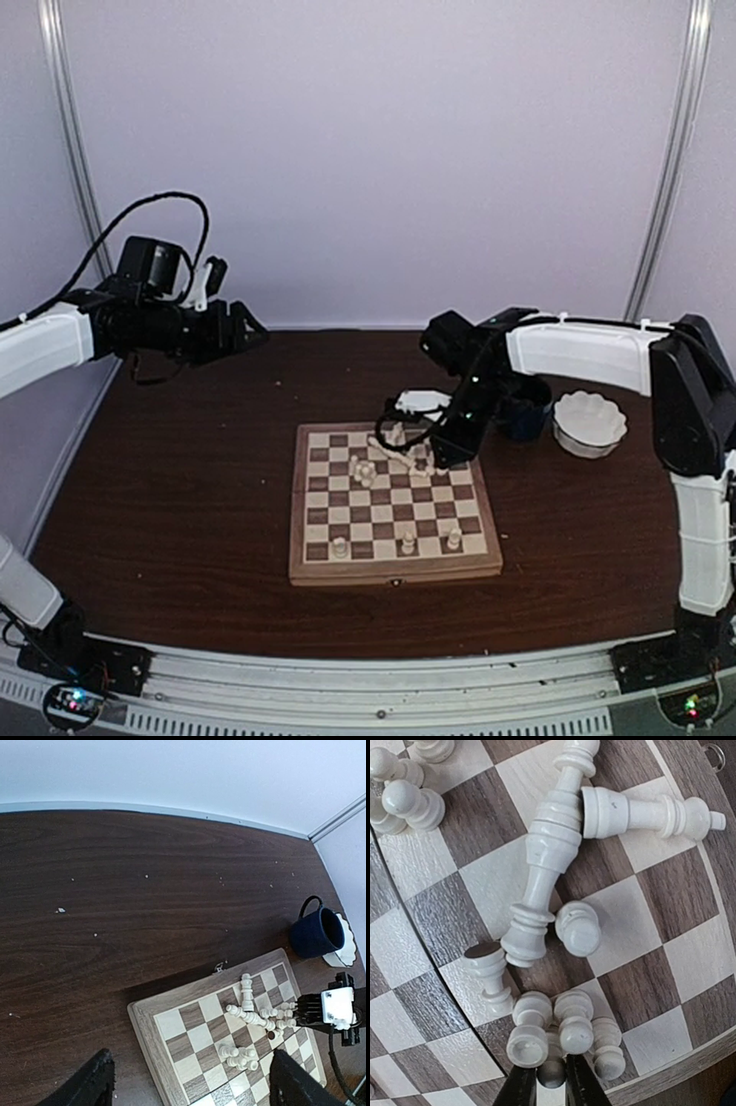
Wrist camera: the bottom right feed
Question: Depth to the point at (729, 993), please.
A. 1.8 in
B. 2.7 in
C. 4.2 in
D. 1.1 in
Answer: C

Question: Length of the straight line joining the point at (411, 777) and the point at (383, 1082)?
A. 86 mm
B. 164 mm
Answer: B

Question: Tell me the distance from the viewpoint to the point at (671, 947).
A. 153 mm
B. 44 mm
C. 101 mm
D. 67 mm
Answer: C

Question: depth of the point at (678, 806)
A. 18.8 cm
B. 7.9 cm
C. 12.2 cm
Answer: B

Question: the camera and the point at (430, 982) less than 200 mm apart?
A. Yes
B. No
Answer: A

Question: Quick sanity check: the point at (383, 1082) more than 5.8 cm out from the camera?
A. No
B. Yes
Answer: B

